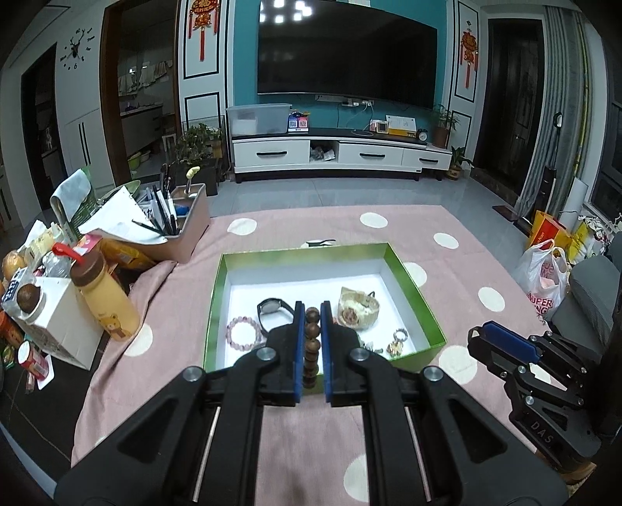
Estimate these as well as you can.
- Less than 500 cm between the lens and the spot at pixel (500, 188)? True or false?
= True.
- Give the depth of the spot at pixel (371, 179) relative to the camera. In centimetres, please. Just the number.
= 205.4
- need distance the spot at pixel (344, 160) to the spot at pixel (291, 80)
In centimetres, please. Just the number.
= 83.4
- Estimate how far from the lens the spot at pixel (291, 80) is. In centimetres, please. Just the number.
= 164.8
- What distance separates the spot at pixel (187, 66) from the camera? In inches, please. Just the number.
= 54.9
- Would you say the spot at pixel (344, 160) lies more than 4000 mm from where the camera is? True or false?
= False.
